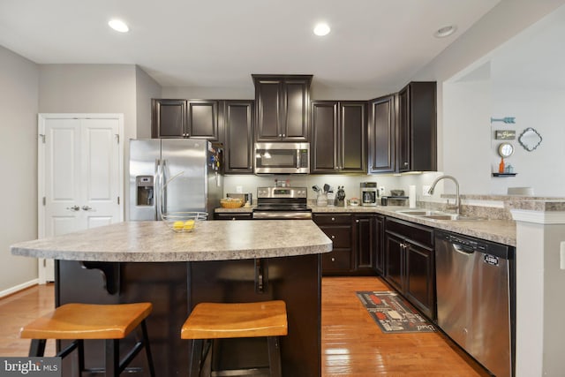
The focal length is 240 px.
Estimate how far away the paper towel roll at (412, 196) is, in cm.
336.3
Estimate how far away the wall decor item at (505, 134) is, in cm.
380.9
